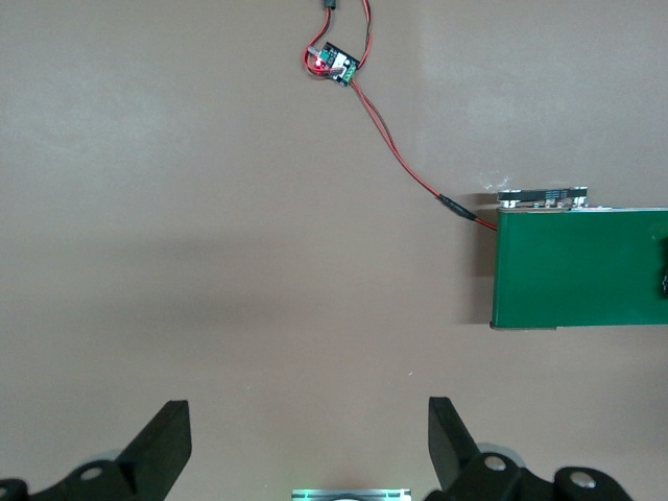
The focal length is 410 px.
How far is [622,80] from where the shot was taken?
1.690 feet

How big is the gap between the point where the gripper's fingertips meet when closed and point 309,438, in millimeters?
534

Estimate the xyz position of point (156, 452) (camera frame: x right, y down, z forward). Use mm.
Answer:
(-55, 60, 121)

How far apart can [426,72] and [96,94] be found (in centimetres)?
43.2

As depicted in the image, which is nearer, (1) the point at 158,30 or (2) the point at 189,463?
(1) the point at 158,30

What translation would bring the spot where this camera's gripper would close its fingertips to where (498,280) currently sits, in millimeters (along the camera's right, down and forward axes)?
(214, -30, 345)

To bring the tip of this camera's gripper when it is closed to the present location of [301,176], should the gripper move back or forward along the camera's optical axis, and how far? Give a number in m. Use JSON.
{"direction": "forward", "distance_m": 0.385}

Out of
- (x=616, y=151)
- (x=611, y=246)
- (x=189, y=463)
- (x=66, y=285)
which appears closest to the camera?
(x=611, y=246)

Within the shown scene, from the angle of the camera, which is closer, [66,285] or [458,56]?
[458,56]

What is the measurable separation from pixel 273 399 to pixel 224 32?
52.2 cm

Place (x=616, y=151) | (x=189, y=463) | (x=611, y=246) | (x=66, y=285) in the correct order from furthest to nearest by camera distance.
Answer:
(x=189, y=463), (x=66, y=285), (x=616, y=151), (x=611, y=246)

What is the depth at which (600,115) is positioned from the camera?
525mm

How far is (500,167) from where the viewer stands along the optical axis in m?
0.54

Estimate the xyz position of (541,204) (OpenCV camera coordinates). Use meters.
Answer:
(0.254, -0.064, 0.502)

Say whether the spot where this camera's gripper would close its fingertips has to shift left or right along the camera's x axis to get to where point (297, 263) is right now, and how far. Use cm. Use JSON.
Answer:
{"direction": "left", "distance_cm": 4.6}

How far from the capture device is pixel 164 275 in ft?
1.92

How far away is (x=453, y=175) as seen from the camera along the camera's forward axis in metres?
0.55

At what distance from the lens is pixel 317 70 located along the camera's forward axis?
0.51m

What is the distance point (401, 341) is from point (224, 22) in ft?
1.62

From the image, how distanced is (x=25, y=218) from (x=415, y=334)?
0.58 m

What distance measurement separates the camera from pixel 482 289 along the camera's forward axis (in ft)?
1.91

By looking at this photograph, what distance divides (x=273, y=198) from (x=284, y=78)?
0.512 ft

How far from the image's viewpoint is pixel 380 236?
0.57m

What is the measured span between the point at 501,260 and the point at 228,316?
1.271 ft

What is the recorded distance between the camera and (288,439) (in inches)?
25.38

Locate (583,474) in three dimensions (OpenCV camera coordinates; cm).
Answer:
(5.9, 5.3, 9.6)

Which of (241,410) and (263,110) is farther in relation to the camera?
(241,410)
